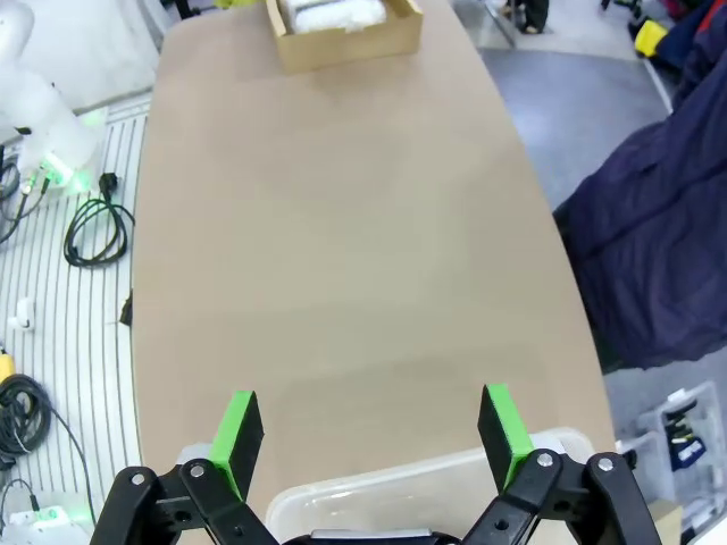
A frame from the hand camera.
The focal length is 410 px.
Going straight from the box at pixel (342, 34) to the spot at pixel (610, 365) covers 77.4 cm.
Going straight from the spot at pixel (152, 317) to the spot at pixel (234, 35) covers 55.4 cm.
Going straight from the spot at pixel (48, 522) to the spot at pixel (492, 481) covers 67.5 cm.
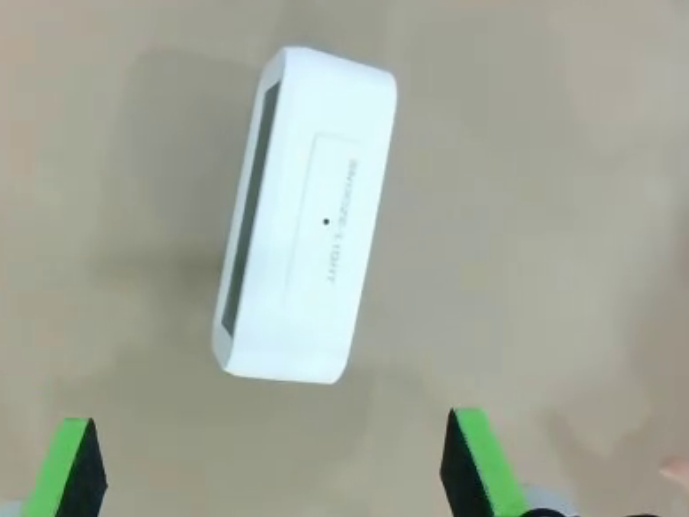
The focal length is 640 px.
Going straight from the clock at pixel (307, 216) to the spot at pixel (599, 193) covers 20.6 cm.
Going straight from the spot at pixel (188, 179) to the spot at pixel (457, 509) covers 22.0 cm.
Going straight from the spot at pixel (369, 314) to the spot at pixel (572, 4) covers 22.0 cm.
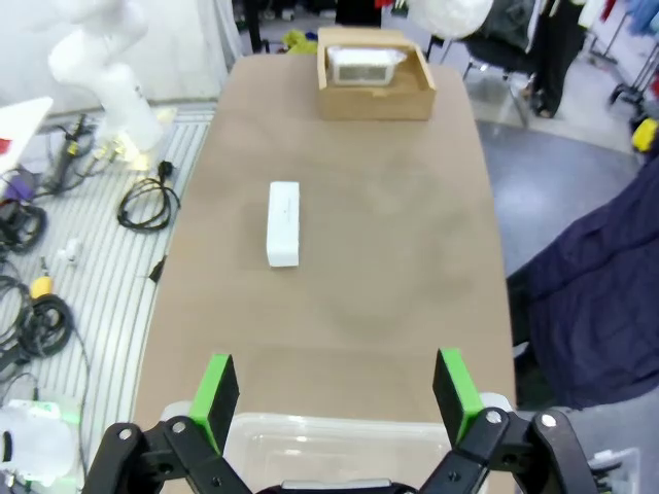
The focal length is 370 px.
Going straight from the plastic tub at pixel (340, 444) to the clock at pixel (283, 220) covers 34.4 cm.
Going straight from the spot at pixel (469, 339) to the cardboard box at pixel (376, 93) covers 50.3 cm.
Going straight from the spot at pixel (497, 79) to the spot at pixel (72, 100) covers 290.0 cm.
